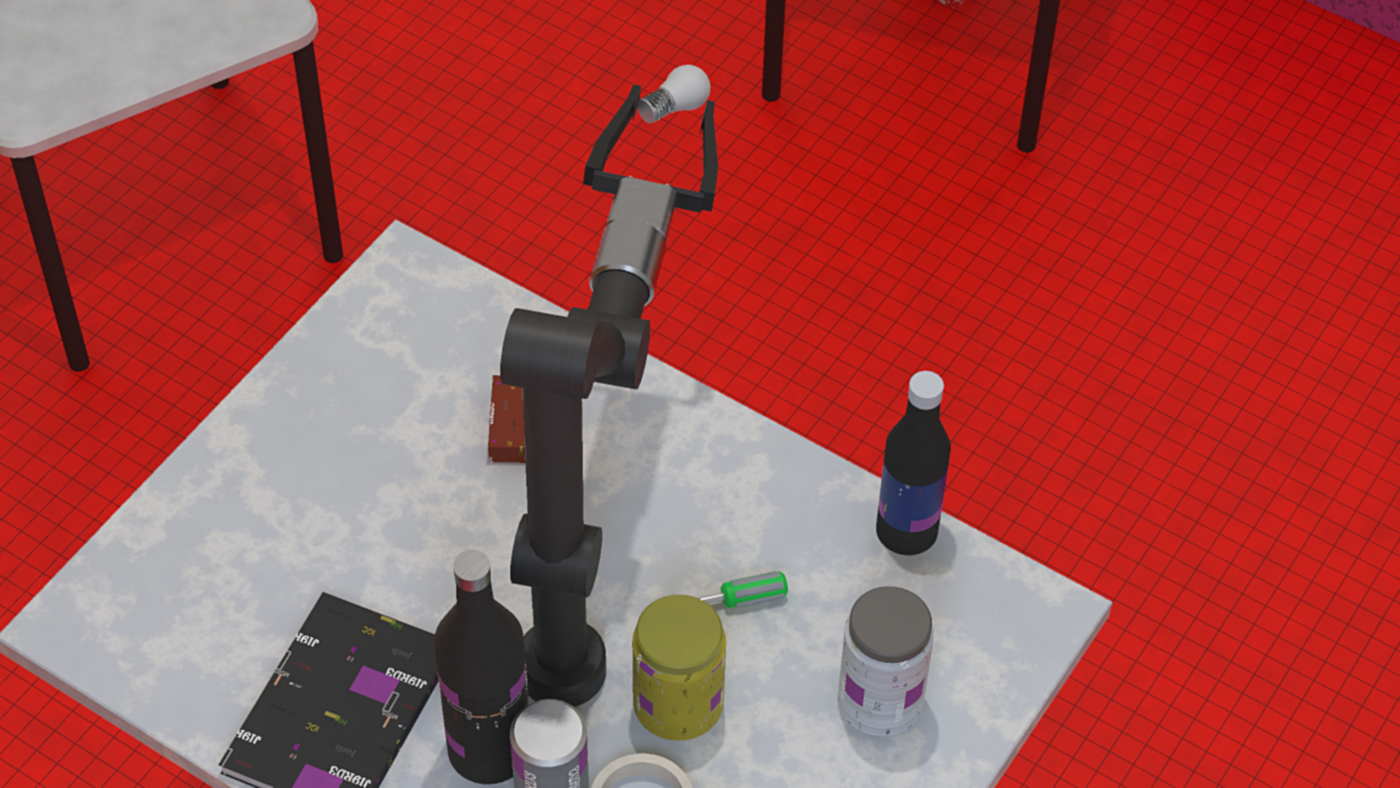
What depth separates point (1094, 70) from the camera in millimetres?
4023

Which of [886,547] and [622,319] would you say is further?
[886,547]

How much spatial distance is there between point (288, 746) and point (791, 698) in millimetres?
457

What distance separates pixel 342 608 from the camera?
252.0 centimetres

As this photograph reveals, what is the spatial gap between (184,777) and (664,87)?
4.005ft

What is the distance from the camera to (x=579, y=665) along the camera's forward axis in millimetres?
2460

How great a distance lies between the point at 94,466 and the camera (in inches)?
140.58

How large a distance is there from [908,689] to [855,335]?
136.2 cm

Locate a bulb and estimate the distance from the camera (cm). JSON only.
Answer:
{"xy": [676, 94], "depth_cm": 253.8}

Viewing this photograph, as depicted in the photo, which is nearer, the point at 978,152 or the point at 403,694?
the point at 403,694

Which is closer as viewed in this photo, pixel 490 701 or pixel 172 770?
pixel 490 701

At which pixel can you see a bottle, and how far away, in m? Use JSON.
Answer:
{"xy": [914, 471], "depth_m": 2.473}

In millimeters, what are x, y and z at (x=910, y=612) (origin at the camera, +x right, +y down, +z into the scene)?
(184, 191, 2379)

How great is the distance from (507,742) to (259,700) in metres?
0.245

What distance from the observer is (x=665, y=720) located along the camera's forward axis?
2.428 m

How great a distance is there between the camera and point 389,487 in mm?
2622

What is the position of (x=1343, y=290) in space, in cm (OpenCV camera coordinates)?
(89.5, -14.4, 377.9)

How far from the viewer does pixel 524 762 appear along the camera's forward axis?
2317 millimetres

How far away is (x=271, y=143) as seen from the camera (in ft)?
12.840
